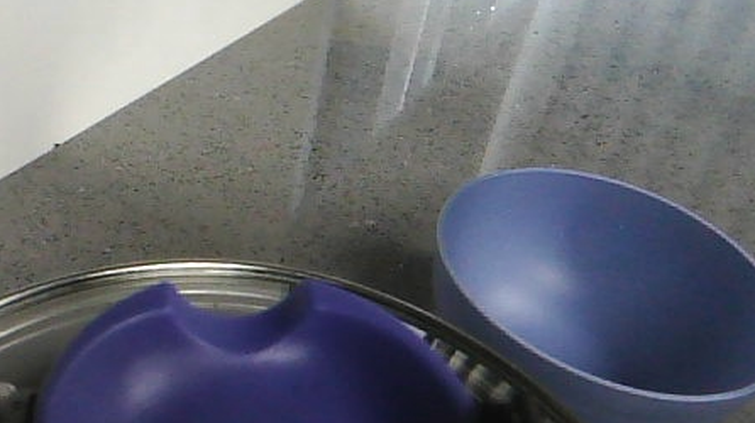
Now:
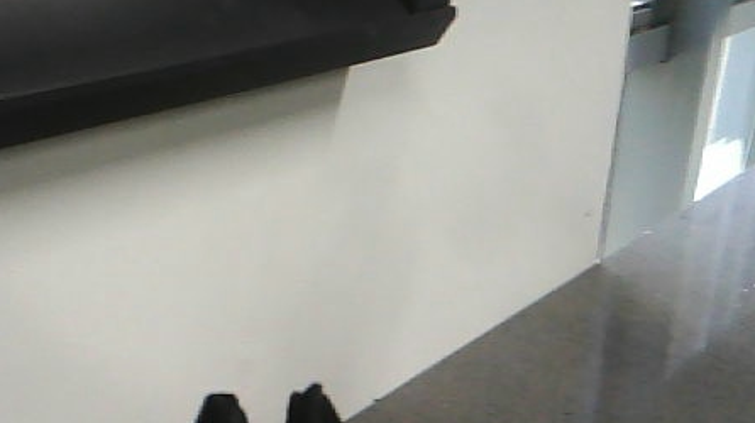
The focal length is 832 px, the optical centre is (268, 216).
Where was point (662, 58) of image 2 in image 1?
out of view
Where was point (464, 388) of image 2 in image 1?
[172, 125]
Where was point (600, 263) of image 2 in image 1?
out of view
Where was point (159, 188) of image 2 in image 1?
out of view
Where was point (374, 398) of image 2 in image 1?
[55, 143]
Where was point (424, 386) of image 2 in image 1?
[120, 125]
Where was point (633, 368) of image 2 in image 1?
[367, 95]
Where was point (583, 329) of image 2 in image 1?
[312, 55]
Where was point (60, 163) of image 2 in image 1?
out of view
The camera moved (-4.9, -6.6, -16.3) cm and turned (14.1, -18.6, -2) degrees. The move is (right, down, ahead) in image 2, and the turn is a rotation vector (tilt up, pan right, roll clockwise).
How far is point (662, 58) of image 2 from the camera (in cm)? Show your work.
In image 1: out of view, so can't triangulate
Estimated depth: about 162.1 cm
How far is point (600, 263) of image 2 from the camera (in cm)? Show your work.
In image 1: out of view, so can't triangulate
Estimated depth: about 88.1 cm
